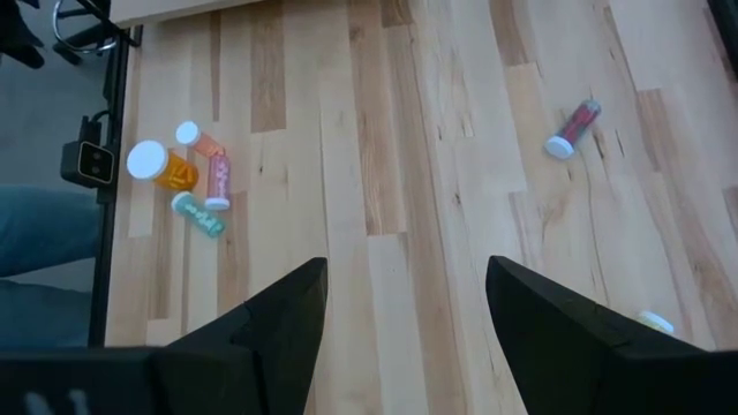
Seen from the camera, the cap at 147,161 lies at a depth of 39.5 cm.
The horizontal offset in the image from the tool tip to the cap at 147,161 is 25.3 cm to the left.
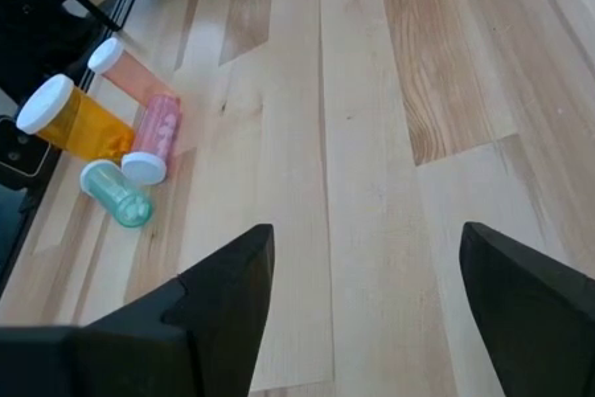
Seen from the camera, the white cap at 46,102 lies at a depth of 27.4 cm.
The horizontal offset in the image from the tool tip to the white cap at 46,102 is 19.3 cm to the left.
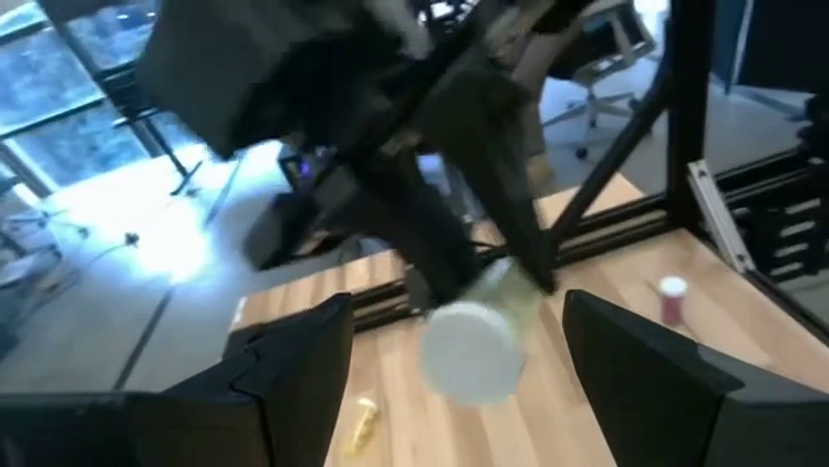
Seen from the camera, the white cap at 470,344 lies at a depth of 10.2 cm.
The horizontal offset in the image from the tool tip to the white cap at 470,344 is 0.3 cm to the right.
